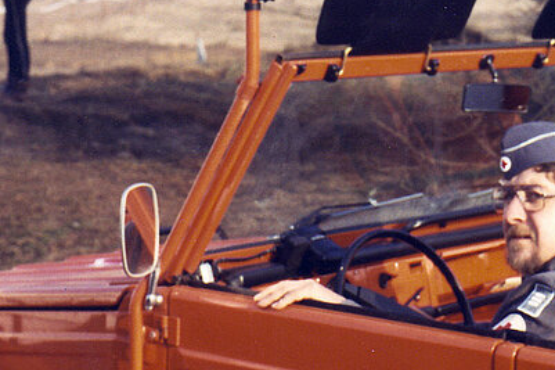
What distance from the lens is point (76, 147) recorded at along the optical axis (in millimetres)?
12262

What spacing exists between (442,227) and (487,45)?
0.59m

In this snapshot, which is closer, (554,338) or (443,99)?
(554,338)

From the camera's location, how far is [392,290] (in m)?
3.35

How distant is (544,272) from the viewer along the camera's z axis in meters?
2.73

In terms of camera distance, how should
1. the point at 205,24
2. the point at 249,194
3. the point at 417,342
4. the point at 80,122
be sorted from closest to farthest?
the point at 417,342 → the point at 249,194 → the point at 80,122 → the point at 205,24

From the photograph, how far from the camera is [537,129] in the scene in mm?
2921

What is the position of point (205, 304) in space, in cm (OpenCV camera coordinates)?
(-16, 26, 276)

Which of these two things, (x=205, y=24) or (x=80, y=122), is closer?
(x=80, y=122)

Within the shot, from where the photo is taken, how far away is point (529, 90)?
10.9ft

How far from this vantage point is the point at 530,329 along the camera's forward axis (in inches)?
102

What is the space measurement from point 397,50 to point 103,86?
1265cm

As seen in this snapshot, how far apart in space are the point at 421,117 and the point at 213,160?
70 centimetres

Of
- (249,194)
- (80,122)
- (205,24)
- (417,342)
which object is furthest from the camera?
(205,24)

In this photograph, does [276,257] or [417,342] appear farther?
[276,257]

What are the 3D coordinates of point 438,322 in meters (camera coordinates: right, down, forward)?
(0.33, 0.28, 2.54)

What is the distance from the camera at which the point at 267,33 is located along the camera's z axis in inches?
598

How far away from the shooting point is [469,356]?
2.38m

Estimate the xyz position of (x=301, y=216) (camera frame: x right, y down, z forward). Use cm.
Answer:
(6, 8, 326)

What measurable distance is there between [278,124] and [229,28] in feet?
65.9

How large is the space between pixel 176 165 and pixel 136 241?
29.3 feet

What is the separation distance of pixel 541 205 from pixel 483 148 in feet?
1.95

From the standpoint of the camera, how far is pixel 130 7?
25740mm
